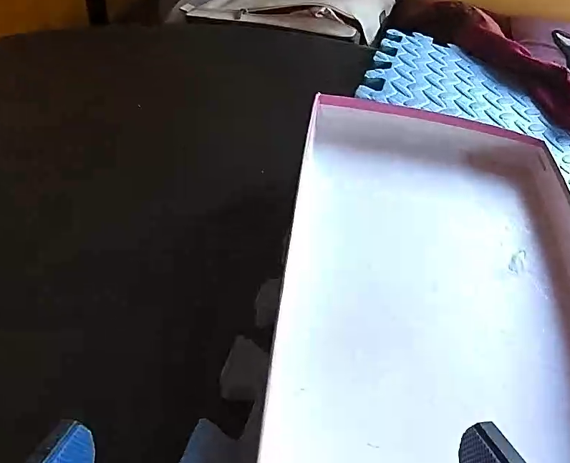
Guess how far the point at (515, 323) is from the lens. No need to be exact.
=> 22 cm.
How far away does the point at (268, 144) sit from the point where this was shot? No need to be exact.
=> 34 cm.
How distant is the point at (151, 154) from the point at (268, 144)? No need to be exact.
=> 9 cm.
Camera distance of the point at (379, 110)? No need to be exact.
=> 31 cm.
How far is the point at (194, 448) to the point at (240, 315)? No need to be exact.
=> 8 cm.
